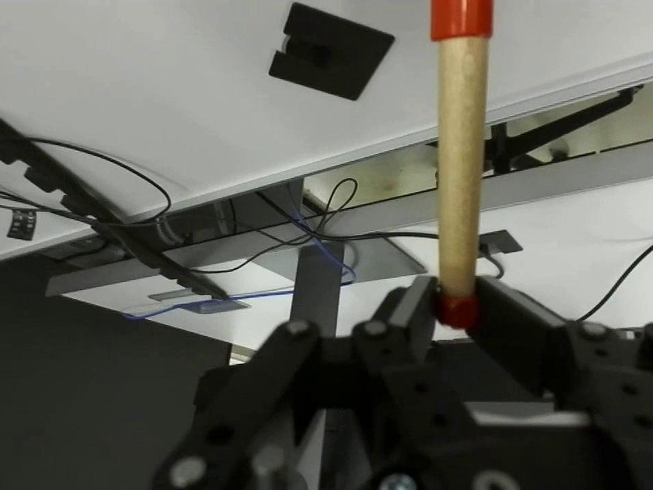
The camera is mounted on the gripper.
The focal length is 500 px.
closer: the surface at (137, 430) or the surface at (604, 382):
the surface at (604, 382)
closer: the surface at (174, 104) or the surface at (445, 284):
the surface at (445, 284)
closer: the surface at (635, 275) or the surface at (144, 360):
the surface at (635, 275)
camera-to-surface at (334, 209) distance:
721 millimetres
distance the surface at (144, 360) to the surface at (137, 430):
162 millimetres
